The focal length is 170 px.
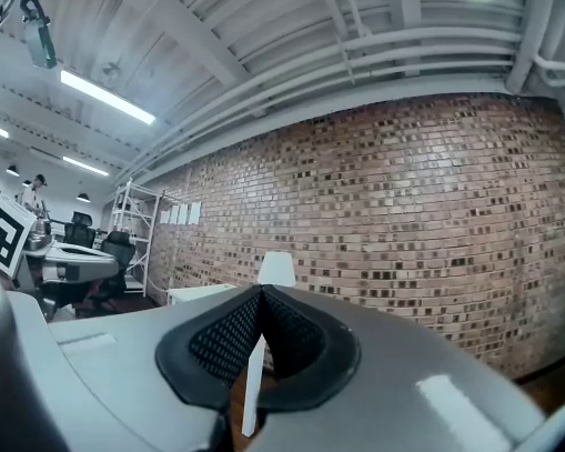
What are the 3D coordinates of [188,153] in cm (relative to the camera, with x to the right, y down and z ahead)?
(-158.6, -119.8, 238.6)

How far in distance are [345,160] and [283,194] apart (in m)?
0.592

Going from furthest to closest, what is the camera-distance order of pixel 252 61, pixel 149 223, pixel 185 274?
pixel 149 223, pixel 185 274, pixel 252 61

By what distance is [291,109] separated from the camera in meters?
1.566

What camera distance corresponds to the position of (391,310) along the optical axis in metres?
0.976

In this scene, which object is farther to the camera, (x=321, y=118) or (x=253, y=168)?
(x=253, y=168)

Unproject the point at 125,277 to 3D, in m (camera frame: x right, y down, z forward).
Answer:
(-2.998, 1.120, 2.457)

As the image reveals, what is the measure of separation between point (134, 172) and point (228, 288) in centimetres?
390.5

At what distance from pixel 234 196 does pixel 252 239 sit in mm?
533

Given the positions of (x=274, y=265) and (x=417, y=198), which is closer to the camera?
(x=274, y=265)

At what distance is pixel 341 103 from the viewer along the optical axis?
1317 millimetres

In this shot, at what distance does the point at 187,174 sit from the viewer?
7.448 feet

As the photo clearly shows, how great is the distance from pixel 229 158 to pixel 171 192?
1.349 metres

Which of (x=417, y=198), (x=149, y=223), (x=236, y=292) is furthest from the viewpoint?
(x=149, y=223)

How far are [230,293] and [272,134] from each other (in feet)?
6.002

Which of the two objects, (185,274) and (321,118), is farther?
(185,274)

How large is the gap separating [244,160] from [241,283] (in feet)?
4.235

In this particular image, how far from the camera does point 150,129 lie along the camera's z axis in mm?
2163

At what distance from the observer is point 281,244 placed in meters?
1.392

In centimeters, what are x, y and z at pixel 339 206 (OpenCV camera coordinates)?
(42.4, -14.3, 123.0)

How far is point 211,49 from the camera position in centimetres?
91.1

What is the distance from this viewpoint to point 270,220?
147.3 centimetres

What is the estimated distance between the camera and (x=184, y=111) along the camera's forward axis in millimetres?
1886
